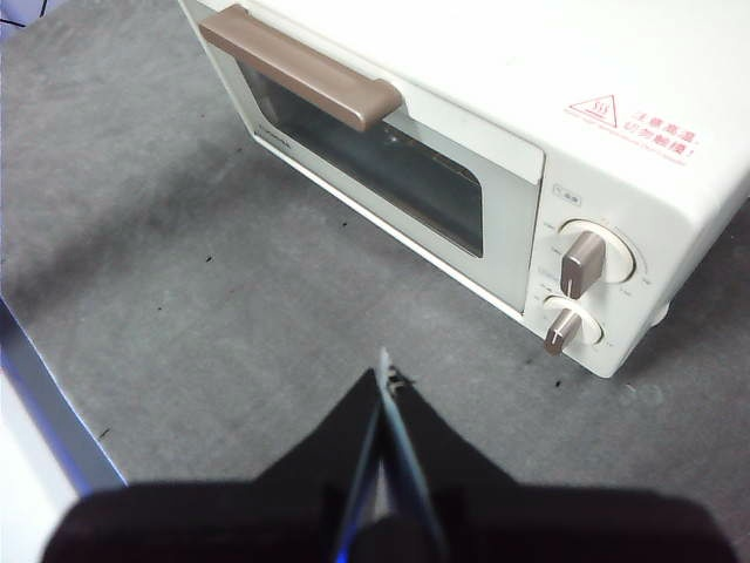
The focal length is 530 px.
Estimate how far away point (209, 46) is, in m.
0.40
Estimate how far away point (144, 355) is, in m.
0.42
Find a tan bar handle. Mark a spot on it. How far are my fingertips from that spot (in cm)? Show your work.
Where the fingertips would meet: pixel (383, 382), depth ≈ 13.4 cm
Tan bar handle: pixel (358, 100), depth ≈ 25.7 cm
Ahead = object depth − fingertip depth = 25.7 − 13.4 = 12.3 cm
Right of the fingertips ≈ -1.3 cm
Down from the fingertips ≈ -11.3 cm
Total distance = √(ahead² + right² + down²) = √(12.3² + (-1.3)² + (-11.3)²) = 16.8 cm
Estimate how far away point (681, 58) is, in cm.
22.1
